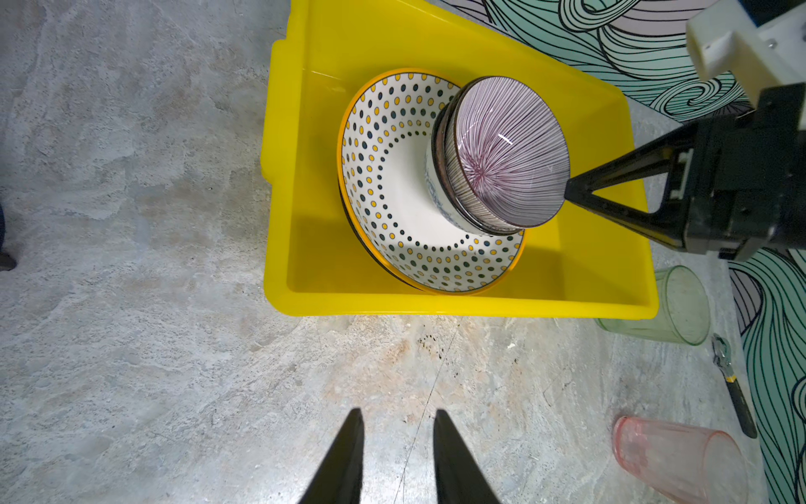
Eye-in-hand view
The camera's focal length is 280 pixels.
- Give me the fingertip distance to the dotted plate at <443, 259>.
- 19 centimeters
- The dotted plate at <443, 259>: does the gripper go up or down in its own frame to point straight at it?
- down
